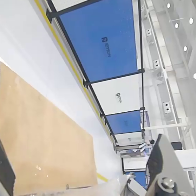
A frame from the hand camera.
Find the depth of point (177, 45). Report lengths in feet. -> I'd say 26.2 feet.
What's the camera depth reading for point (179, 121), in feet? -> Somewhere near 24.0 feet.
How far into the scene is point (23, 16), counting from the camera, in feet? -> I'd say 5.8 feet.
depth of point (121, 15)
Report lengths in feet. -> I'd estimate 7.9 feet.
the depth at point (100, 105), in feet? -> Roughly 14.0 feet from the viewpoint.
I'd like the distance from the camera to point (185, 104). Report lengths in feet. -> Looks like 24.6 feet.
